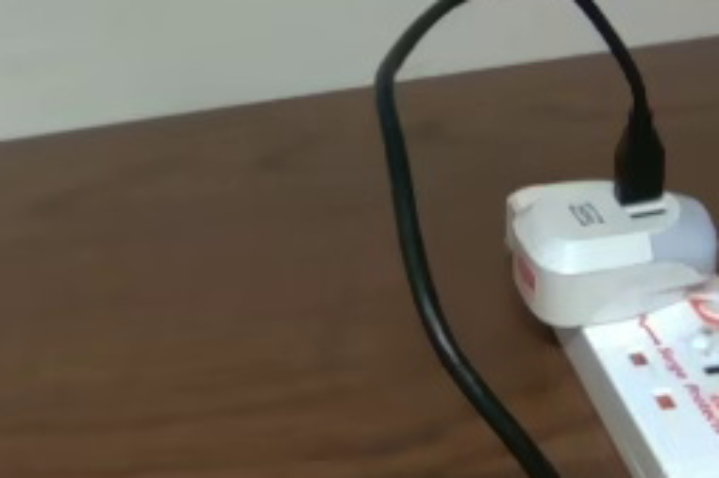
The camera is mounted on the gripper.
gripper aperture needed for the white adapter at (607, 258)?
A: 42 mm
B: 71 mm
B: 71 mm
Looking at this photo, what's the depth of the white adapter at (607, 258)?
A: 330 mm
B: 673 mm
A: 330 mm
